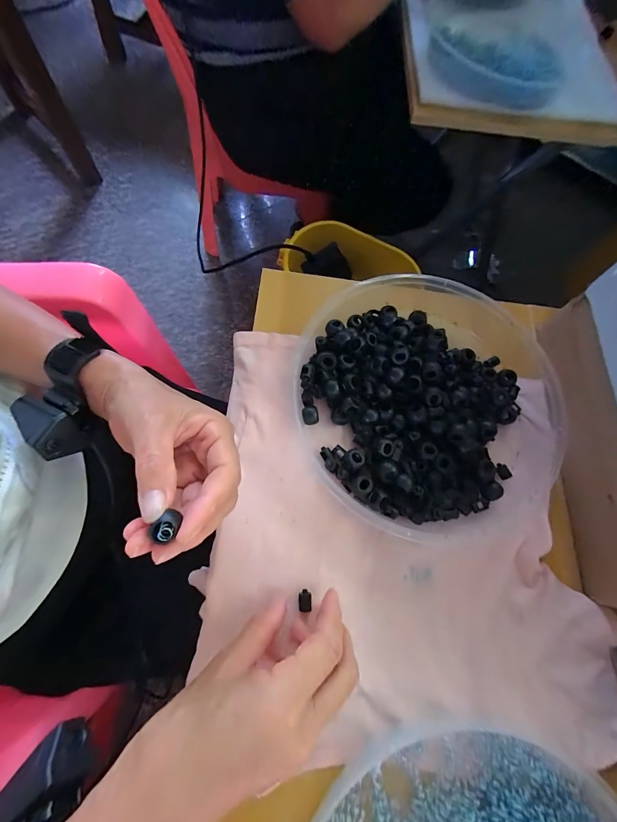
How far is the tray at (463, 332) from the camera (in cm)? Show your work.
Opposite edges: (295, 409), (564, 409)
Physical size ≈ 23.9 cm
Size in pixels = 564 - 295 = 269 px
Focal length ≈ 320 px
Depth = focal length × physical size / size in pixels = 320 × 23.9 / 269 = 28.4 cm
